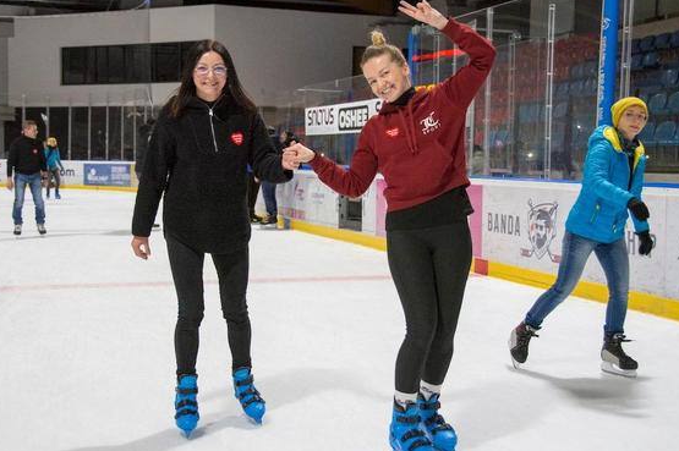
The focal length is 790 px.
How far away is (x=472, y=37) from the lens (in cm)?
235

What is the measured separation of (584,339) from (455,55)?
4.16 meters

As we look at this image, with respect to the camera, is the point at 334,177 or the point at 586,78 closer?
the point at 334,177

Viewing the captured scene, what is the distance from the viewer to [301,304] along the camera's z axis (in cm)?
536

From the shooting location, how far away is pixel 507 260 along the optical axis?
269 inches

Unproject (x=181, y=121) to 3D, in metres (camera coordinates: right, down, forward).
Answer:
(-0.55, -0.36, 2.71)

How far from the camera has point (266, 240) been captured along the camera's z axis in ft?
32.2

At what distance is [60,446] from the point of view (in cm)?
259

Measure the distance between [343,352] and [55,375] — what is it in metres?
1.37

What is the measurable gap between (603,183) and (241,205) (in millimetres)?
1554

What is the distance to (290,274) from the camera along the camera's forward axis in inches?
270

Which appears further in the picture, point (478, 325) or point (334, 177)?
point (478, 325)

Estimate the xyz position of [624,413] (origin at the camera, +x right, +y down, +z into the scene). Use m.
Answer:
(1.10, 0.72, 3.05)

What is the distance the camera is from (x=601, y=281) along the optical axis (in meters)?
5.78

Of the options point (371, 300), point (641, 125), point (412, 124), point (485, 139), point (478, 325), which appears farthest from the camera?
point (485, 139)

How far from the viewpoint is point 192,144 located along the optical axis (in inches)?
106

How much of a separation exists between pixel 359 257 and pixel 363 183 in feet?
18.7

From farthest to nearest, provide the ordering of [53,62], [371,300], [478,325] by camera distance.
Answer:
[53,62]
[371,300]
[478,325]

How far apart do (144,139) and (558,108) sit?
131 inches

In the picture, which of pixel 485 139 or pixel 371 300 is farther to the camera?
pixel 485 139

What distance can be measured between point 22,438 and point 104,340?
152 cm

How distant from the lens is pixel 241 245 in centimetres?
282

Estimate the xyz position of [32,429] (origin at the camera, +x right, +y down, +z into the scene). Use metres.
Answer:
(-1.08, 0.72, 2.75)
